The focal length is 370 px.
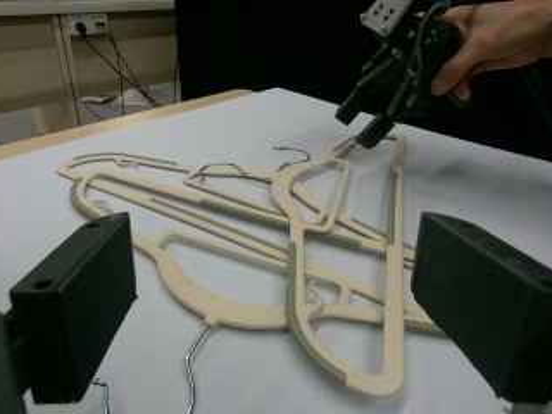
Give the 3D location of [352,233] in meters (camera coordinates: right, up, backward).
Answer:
(0.069, -0.024, -0.347)

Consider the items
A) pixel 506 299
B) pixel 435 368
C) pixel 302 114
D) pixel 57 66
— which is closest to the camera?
pixel 506 299

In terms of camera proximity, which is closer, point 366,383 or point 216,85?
point 366,383

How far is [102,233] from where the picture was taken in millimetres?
82

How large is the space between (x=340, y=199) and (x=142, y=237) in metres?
0.199

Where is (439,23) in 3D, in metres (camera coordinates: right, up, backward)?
(0.155, 0.176, -0.370)

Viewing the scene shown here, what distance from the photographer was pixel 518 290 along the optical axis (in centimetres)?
7.1

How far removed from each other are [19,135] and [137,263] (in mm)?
2270

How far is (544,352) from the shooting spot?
70 mm

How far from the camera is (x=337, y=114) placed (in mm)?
475

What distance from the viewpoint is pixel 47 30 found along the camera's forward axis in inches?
55.97

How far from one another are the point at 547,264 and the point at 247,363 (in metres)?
0.272

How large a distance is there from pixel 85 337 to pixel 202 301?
188 mm

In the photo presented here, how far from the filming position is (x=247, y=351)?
0.743ft

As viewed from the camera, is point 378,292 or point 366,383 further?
point 378,292

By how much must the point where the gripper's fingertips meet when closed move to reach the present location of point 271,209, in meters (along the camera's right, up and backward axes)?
(-0.006, 0.004, -0.250)

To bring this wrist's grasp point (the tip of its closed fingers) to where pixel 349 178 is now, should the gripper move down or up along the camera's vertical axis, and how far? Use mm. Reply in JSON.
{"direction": "up", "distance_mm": 39}

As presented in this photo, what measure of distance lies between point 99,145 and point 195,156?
0.417 ft

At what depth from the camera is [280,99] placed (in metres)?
0.680

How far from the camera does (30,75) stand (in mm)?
1451

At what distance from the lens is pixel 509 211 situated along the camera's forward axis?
40.4cm

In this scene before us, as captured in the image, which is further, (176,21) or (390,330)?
(176,21)

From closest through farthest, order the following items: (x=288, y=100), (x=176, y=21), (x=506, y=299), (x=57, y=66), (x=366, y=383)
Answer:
(x=506, y=299) < (x=366, y=383) < (x=288, y=100) < (x=176, y=21) < (x=57, y=66)

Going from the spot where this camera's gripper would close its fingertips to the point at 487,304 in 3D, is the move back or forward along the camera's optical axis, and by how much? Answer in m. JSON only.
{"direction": "back", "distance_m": 0.035}

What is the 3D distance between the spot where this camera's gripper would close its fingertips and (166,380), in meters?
0.143

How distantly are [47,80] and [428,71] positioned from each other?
5.390 ft

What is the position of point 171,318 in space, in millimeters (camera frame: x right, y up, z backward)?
(-69, -73, -240)
